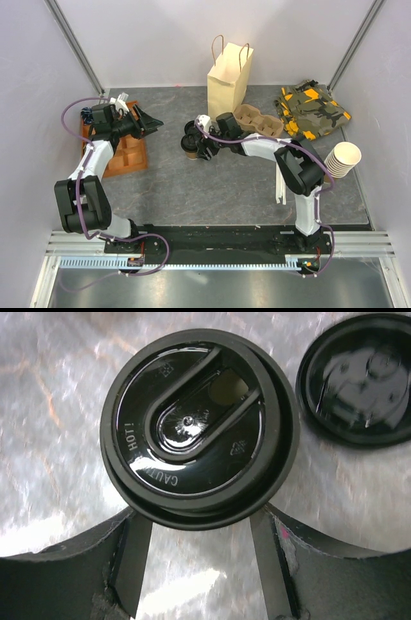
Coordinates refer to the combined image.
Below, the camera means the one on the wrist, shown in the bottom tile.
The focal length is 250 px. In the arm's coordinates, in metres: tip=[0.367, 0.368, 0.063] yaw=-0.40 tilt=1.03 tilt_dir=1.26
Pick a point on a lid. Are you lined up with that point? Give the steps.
Lid: pixel (193, 421)
Where the gripper would land if lowered straight down: (201, 501)
Offset right in the picture ≈ 0.005 m (as if seen from straight overhead; perspective puts the point's pixel left of the landing spot)
Offset up in the picture ≈ 0.031 m
Picture right, in the arm's axes = (cos(yaw), sin(yaw)) = (cos(-0.40), sin(-0.40)) = (0.921, -0.389)
Picture up, in the arm's axes = (-sin(yaw), cos(yaw)) = (0.389, 0.921)
Move = offset right × picture right + offset up × picture up = 0.005 × (0.921, -0.389) + 0.031 × (0.389, 0.921) = (0.017, 0.027) m
New position = tip + move = (0.367, 0.368) + (0.017, 0.027) = (0.384, 0.395) m
Distance to move = √(0.017² + 0.027²) = 0.032 m
Lined up (within 0.02 m)? 0.032 ≥ 0.02, so no
